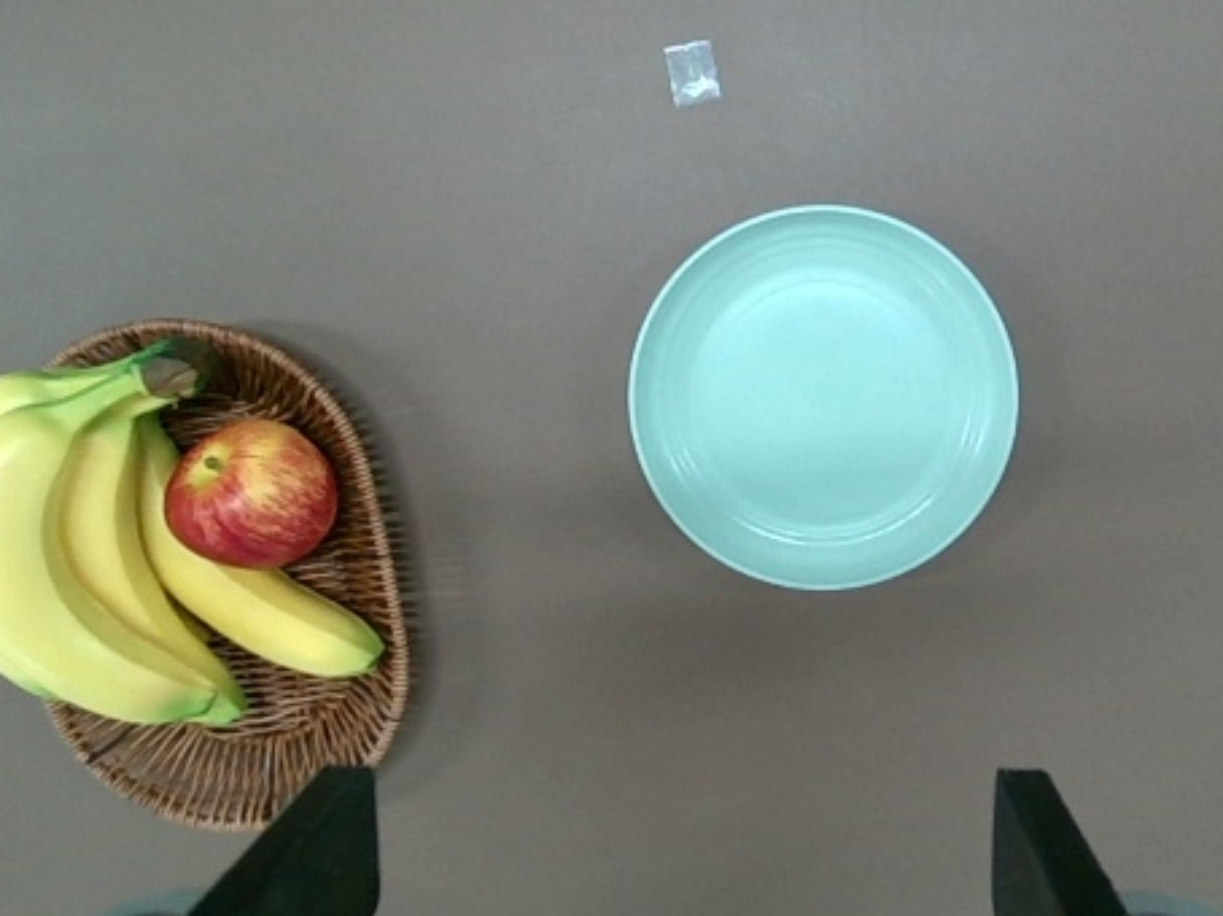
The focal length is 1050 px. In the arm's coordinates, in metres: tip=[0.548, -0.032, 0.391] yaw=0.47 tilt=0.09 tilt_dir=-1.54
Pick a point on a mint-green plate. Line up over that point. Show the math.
Mint-green plate: pixel (820, 391)
Where the gripper would land: (763, 391)
Gap right in the picture ≈ 0.030 m
Gap up in the picture ≈ -0.002 m
Picture right, in the arm's axes = (cos(yaw), sin(yaw)) = (cos(0.47), sin(0.47)) = (0.892, 0.453)
Picture up, in the arm's axes = (-sin(yaw), cos(yaw)) = (-0.453, 0.892)
Move = gap right · picture right + gap up · picture up = 0.030 · (0.892, 0.453) + (-0.002) · (-0.453, 0.892) = (0.028, 0.012) m
Target = tip + move = (0.548, -0.032) + (0.028, 0.012) = (0.576, -0.020) m
Length of the move = √(0.028² + 0.012²) = 0.030 m
Already lined up (within 0.02 m)? 0.030 ≥ 0.02, so no
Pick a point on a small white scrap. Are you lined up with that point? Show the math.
Small white scrap: pixel (696, 87)
Where the gripper would land: (763, 391)
Gap right in the picture ≈ -0.032 m
Gap up in the picture ≈ 0.155 m
Picture right, in the arm's axes = (cos(yaw), sin(yaw)) = (cos(0.47), sin(0.47)) = (0.892, 0.453)
Picture up, in the arm's axes = (-sin(yaw), cos(yaw)) = (-0.453, 0.892)
Move = gap right · picture right + gap up · picture up = -0.032 · (0.892, 0.453) + 0.155 · (-0.453, 0.892) = (-0.099, 0.124) m
Target = tip + move = (0.548, -0.032) + (-0.099, 0.124) = (0.449, 0.092) m
Length of the move = √((-0.099)² + 0.124²) = 0.159 m
Lined up (within 0.02 m)? 0.159 ≥ 0.02, so no
